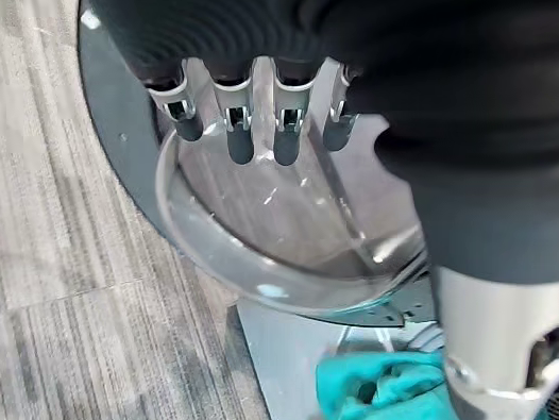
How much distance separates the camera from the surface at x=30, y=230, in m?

It's about 0.48 m away.

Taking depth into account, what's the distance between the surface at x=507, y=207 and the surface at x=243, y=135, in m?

roughly 0.12 m

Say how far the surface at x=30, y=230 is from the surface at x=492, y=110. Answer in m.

roughly 0.58 m

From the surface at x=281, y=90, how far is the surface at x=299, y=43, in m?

They're about 0.06 m apart.

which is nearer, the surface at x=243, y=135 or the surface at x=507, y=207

The surface at x=507, y=207 is closer to the camera.

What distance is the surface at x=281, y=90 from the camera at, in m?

Roughly 0.14 m from the viewpoint.

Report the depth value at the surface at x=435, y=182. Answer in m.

That's 0.08 m.

